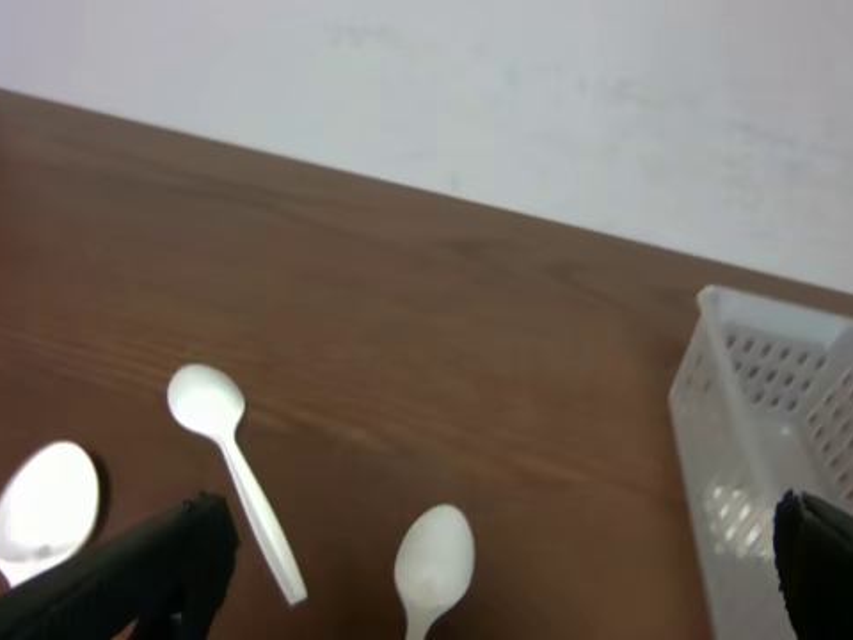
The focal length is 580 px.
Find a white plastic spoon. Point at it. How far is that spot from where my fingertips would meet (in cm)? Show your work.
Where the fingertips would meet: pixel (492, 525), depth: about 9.5 cm
White plastic spoon: pixel (436, 550), depth: about 28.9 cm
Forward = object depth - fingertip depth = 28.9 - 9.5 = 19.4 cm
Right of the fingertips: about -3.0 cm
Down from the fingertips: about 8.1 cm
Total distance = sqrt(forward^2 + right^2 + down^2) = sqrt(19.4^2 + (-3.0)^2 + 8.1^2) = 21.2 cm
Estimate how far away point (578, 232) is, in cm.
62.4
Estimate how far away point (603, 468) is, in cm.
36.4
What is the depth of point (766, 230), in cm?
60.8
